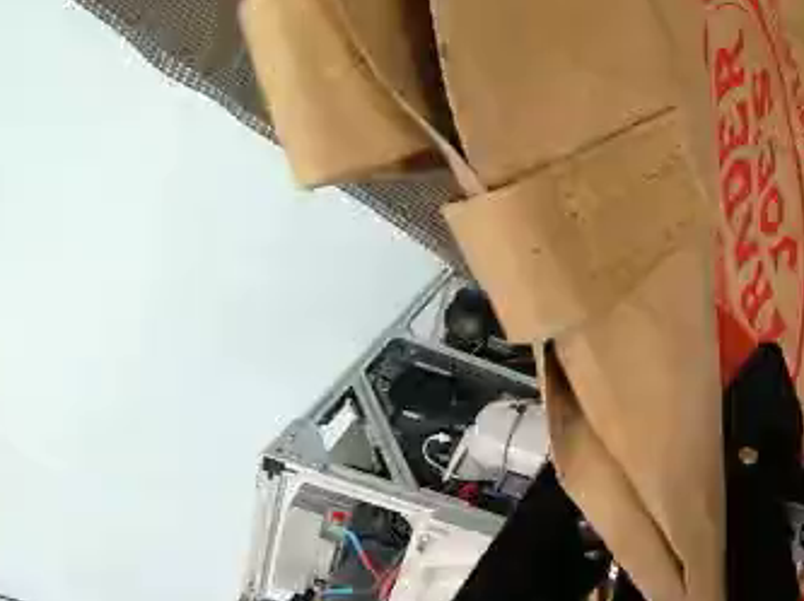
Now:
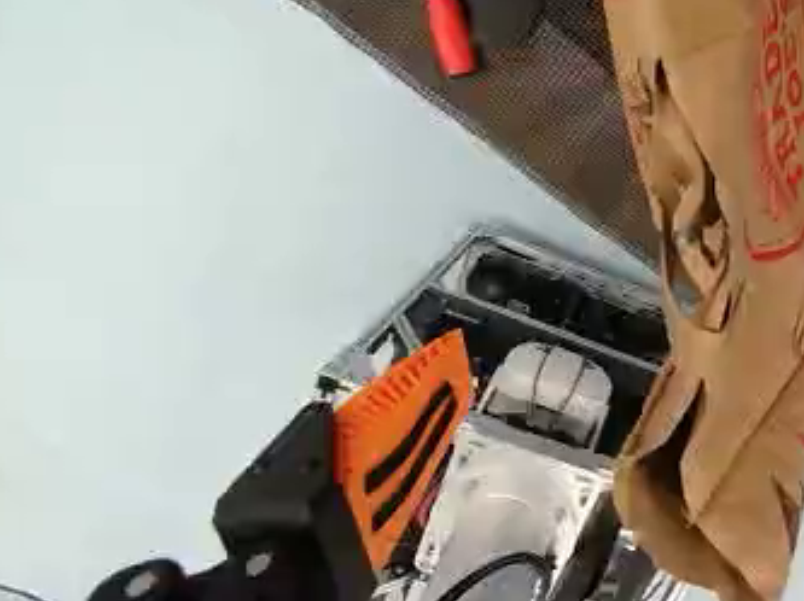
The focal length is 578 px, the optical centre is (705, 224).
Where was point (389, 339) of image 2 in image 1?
[347, 405]
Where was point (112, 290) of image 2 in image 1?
[82, 320]
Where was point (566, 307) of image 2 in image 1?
hidden
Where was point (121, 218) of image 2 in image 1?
[87, 247]
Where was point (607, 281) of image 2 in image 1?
hidden
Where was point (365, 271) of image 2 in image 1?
[341, 303]
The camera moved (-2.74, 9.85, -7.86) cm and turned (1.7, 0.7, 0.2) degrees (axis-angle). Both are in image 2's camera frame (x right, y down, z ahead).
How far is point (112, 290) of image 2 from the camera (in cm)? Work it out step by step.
Same point in image 1: (82, 320)
Lens distortion: too large to triangulate
Estimated depth ≈ 126.0 cm
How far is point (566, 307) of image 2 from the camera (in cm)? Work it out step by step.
Same point in image 1: hidden, so can't triangulate
Estimated depth ≈ 112.4 cm
